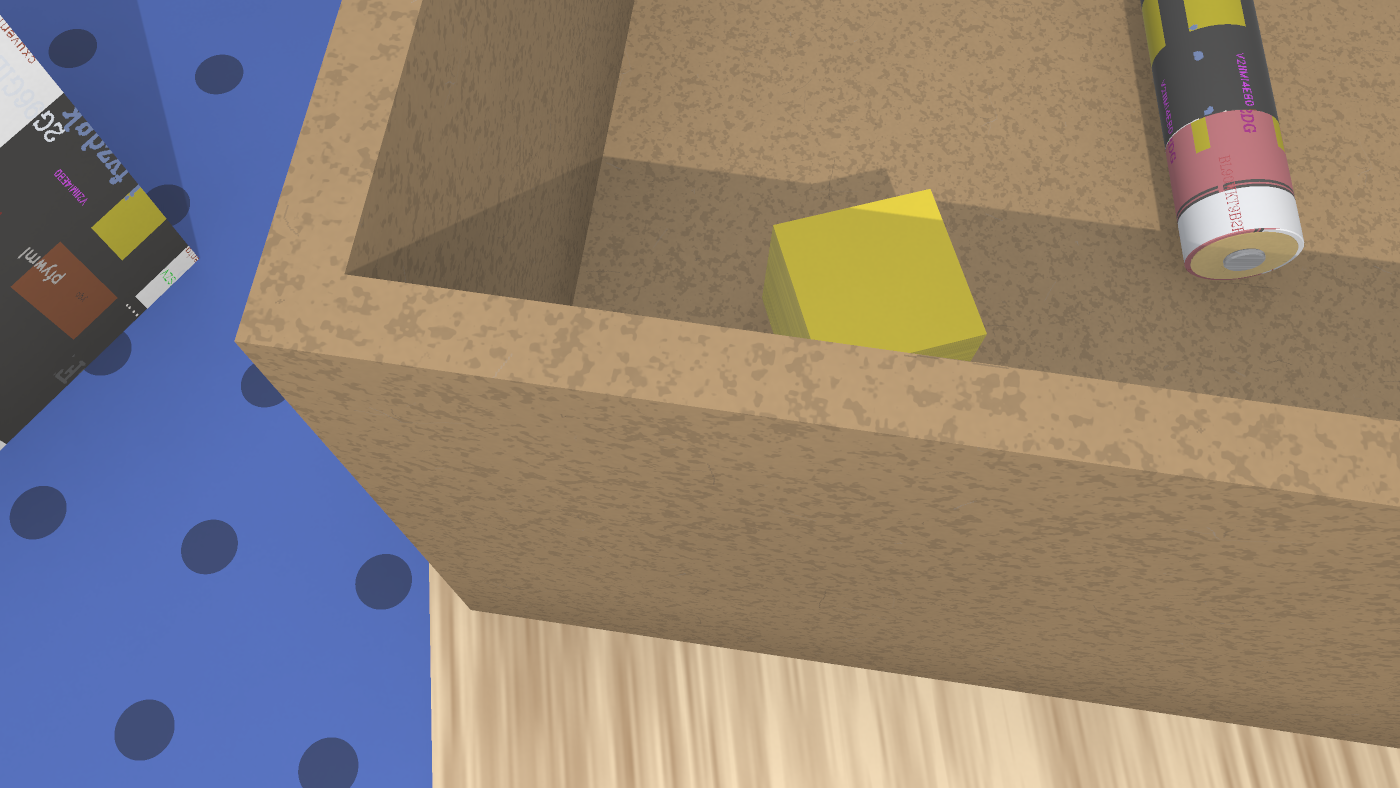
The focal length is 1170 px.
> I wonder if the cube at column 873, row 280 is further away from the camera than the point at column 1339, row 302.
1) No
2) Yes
1
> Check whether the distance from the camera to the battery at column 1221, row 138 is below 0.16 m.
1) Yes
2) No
2
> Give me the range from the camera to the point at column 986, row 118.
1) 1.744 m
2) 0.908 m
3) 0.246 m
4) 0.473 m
3
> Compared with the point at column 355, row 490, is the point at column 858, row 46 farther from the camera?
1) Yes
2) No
1
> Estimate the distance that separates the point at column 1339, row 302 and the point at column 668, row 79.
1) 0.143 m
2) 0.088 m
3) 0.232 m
1
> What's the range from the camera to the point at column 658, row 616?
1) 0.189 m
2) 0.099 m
1
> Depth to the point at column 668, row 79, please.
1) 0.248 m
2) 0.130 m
1
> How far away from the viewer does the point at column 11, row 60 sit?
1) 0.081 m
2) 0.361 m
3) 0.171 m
3
